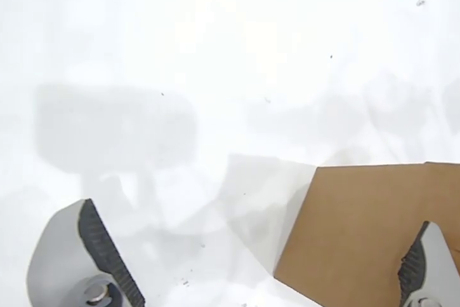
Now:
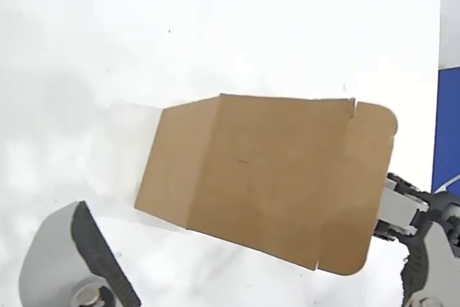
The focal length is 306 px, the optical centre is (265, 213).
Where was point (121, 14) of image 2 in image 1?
[282, 50]
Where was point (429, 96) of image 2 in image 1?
out of view
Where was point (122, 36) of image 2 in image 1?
[282, 75]
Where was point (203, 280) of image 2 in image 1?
out of view
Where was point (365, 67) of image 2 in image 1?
out of view
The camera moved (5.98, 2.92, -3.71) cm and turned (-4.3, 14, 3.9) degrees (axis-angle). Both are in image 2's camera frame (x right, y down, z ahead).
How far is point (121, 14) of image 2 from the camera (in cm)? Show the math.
In image 1: (282, 50)
Lens distortion: too large to triangulate
Estimated depth ~ 20.0 cm
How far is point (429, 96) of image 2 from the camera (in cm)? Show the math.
In image 1: out of view, so can't triangulate
Estimated depth ~ 54.0 cm
